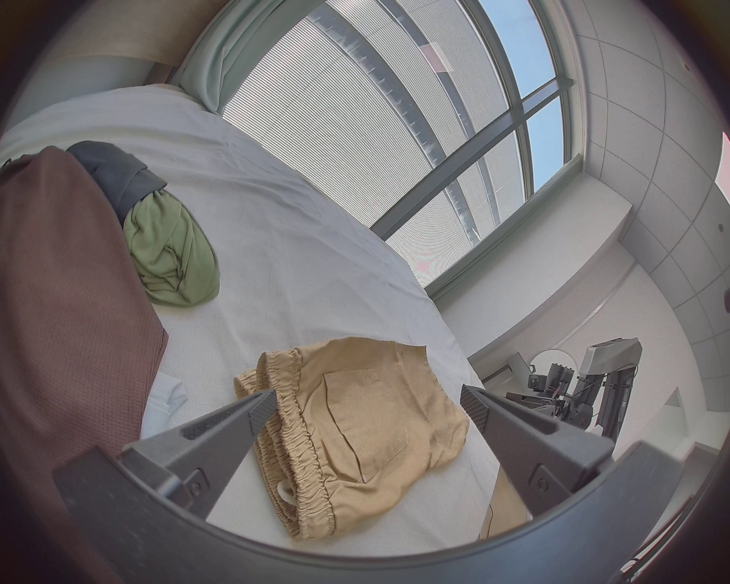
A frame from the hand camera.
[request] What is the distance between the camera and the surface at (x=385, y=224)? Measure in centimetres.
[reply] 148.4 centimetres
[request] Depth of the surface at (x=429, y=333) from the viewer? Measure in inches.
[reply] 30.0 inches
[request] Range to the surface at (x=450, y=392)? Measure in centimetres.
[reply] 51.0 centimetres
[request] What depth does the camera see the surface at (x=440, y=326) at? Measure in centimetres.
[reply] 102.0 centimetres
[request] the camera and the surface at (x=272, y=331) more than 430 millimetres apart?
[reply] no
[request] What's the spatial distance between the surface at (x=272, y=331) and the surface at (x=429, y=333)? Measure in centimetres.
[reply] 66.4 centimetres
